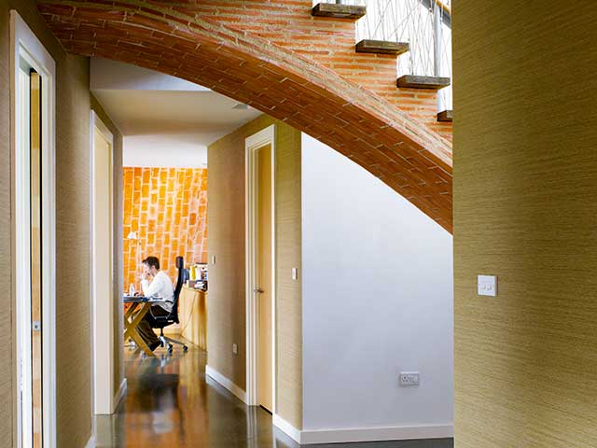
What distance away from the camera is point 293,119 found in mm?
5164

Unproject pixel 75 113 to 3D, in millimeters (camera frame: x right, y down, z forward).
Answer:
(-1402, -694, 5188)

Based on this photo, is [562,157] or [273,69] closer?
[562,157]

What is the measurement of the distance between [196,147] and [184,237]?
453 centimetres

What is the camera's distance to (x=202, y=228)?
542 inches

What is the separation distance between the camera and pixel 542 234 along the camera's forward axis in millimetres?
2820

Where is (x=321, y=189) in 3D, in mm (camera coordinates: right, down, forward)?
(168, -250, 6059)

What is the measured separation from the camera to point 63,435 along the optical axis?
470 cm

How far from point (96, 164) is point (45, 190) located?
10.3 ft

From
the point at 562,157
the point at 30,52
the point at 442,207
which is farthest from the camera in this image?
the point at 442,207

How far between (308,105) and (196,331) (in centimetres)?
777

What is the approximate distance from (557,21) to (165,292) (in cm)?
906

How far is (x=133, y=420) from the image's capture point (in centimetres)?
684

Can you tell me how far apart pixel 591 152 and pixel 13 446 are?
8.03 ft

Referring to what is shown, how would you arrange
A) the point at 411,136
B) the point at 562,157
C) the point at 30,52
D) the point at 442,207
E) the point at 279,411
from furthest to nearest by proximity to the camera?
the point at 279,411, the point at 442,207, the point at 411,136, the point at 30,52, the point at 562,157

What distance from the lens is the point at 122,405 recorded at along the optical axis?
7.53 meters

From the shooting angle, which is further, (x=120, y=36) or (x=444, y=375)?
(x=444, y=375)

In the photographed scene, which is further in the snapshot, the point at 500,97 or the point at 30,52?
the point at 30,52

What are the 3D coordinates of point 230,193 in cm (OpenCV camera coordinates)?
(-69, -31, 841)

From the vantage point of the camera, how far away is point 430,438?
6129 millimetres

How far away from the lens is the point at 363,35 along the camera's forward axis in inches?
200

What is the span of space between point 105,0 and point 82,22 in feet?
0.85

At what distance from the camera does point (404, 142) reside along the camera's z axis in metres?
4.60
